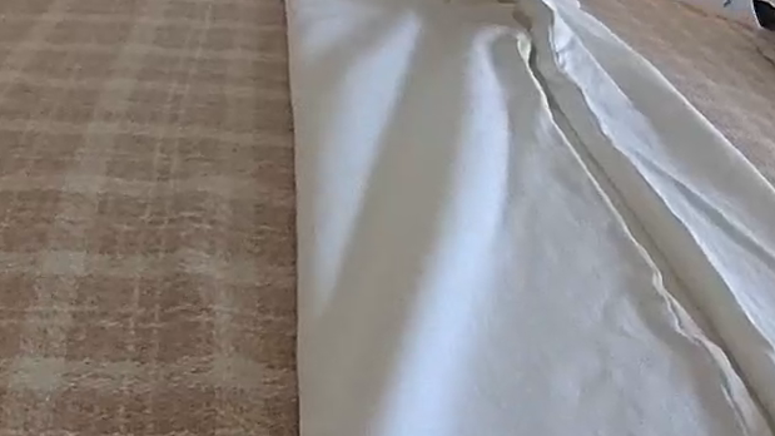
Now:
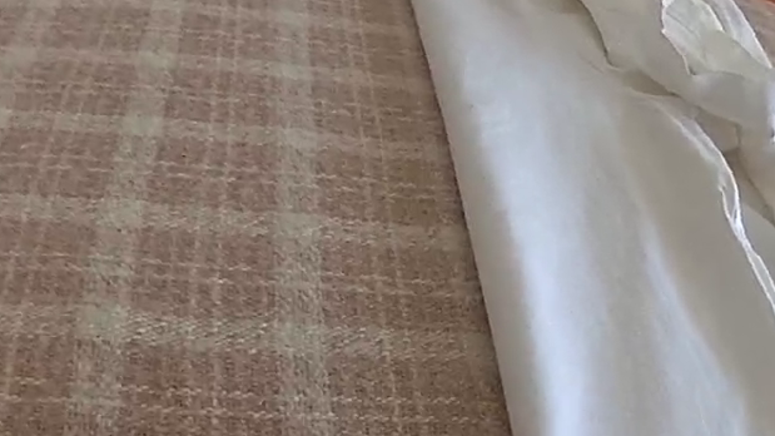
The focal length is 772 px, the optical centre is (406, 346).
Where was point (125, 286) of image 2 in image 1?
[21, 70]
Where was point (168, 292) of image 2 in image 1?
[45, 71]
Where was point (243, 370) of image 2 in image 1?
[78, 95]
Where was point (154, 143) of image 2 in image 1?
[57, 24]
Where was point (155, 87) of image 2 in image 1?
[65, 4]
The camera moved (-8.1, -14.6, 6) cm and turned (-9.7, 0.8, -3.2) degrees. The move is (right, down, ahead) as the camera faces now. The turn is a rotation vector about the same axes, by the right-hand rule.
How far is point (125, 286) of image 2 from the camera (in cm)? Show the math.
Same point in image 1: (21, 70)
Lens distortion: too large to triangulate
Estimated depth ≈ 17.9 cm
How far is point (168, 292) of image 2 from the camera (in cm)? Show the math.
Same point in image 1: (45, 71)
Lens distortion: too large to triangulate
Estimated depth ≈ 18.1 cm
